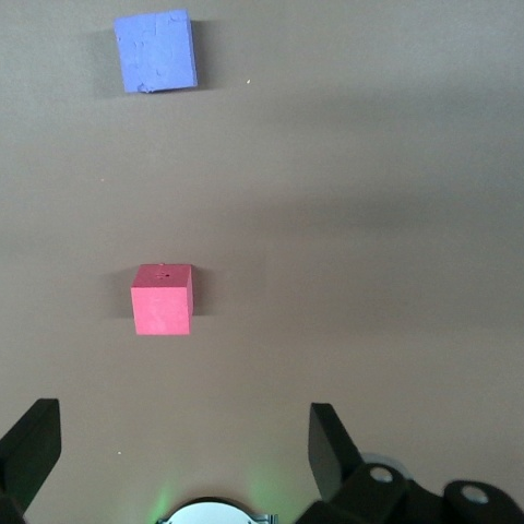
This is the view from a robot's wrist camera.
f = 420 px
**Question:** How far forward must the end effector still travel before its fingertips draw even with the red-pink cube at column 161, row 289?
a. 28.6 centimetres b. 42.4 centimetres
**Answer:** a

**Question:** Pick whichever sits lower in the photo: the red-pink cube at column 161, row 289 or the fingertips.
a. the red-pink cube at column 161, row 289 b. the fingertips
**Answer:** b

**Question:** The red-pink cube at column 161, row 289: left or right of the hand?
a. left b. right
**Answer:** a

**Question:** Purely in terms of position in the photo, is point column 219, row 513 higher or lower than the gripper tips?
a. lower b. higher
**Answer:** a

